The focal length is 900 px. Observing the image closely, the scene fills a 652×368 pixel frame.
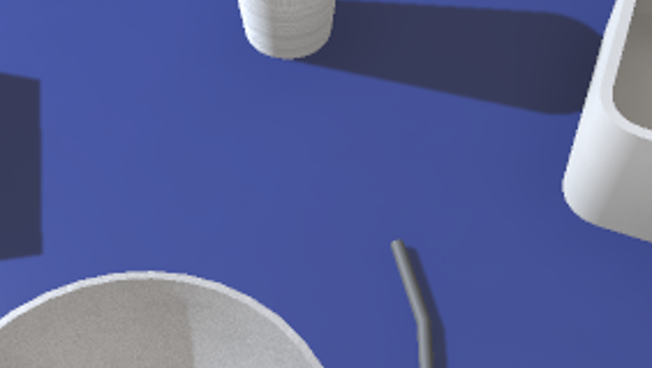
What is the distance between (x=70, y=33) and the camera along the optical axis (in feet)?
1.58

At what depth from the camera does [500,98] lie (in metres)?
0.46

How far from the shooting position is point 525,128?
44.7 centimetres

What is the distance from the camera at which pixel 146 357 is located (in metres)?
0.35
